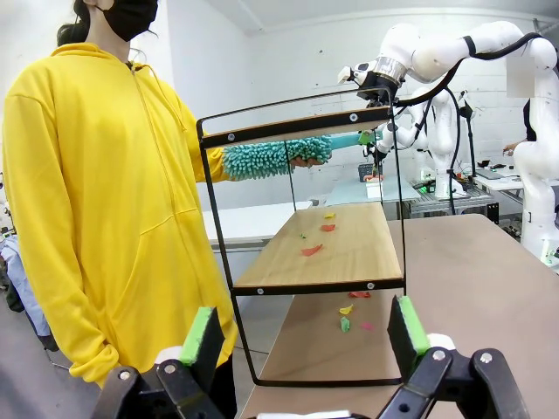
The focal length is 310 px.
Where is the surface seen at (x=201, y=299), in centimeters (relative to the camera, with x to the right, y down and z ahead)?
(-17.2, 15.1, 61.4)

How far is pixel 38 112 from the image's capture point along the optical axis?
12.25 inches

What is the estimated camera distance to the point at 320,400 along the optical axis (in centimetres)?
36.2

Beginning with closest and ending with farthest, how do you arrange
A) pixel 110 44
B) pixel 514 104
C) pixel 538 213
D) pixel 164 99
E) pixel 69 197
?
1. pixel 69 197
2. pixel 110 44
3. pixel 164 99
4. pixel 538 213
5. pixel 514 104

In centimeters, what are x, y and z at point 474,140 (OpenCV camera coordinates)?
(213.0, -96.0, 303.5)

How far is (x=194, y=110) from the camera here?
81.36 inches

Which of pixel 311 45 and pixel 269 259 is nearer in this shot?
pixel 269 259

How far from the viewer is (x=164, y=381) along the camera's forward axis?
3.44 inches

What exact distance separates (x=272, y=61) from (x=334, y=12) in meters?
0.916

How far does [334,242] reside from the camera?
46.9 cm

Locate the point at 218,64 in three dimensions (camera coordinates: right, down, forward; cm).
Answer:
(-58.9, -142.0, 247.8)

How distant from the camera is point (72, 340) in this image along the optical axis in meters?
0.364

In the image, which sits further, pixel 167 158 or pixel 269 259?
pixel 167 158

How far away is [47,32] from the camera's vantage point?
3.351 feet

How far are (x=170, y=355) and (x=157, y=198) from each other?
17.79 inches

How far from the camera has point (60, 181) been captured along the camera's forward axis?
357mm

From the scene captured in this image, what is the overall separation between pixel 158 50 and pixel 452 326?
83.46 inches

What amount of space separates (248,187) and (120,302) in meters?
2.599

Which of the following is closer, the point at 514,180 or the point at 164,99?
the point at 164,99

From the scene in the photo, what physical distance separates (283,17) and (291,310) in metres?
3.348

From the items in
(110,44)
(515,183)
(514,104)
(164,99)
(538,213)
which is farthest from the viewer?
(514,104)

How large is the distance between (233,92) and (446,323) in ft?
9.307

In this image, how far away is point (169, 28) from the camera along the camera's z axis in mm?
1701
